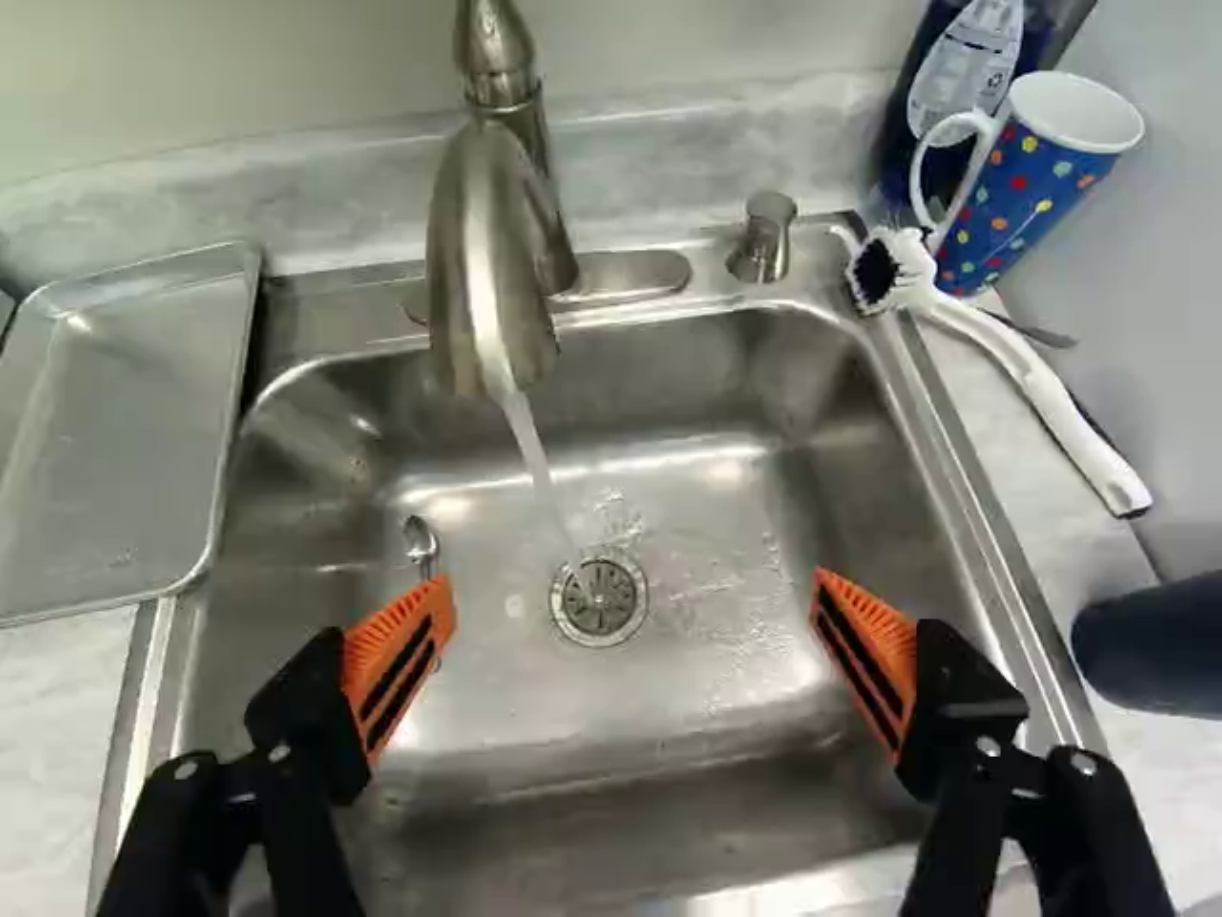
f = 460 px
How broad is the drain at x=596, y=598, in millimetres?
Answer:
The drain at x=596, y=598: about 110 mm.
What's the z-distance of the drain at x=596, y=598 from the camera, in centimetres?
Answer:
Its depth is about 52.5 cm.
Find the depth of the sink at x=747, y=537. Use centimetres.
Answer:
53.9 cm, roughly.
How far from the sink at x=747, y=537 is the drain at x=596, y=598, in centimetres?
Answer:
Best guess: 19.1 cm.
